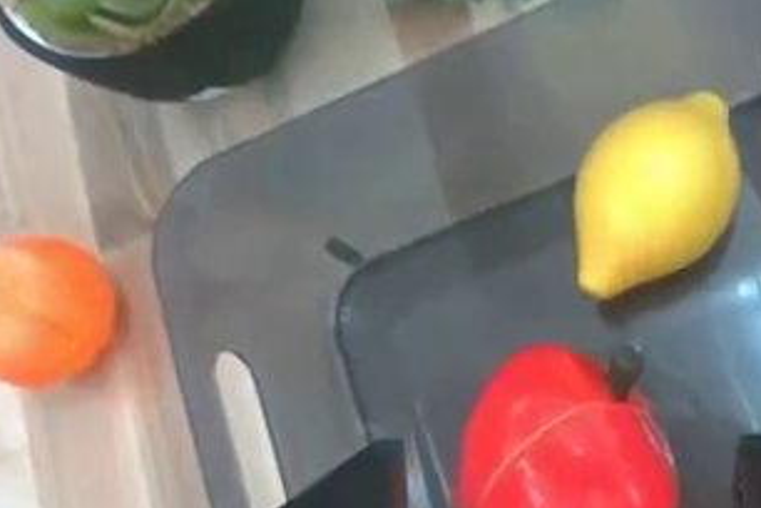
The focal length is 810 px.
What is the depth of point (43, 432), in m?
0.292
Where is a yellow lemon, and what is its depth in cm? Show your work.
Location: (660, 192)
Edge pixels: (575, 212), (743, 175)
Apparent size = sqrt((743 - 575)**2 + (212 - 175)**2) = 172 px
True size ~ 4.7 cm
Depth = focal length * true size / apparent size = 810 * 4.7 / 172 = 22.1 cm
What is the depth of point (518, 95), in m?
0.214
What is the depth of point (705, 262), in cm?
24.7
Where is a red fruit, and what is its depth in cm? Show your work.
Location: (565, 454)
Edge pixels: (458, 459), (672, 459)
Apparent size = 672 - 458 = 214 px
True size ~ 5.4 cm
Depth = focal length * true size / apparent size = 810 * 5.4 / 214 = 20.4 cm
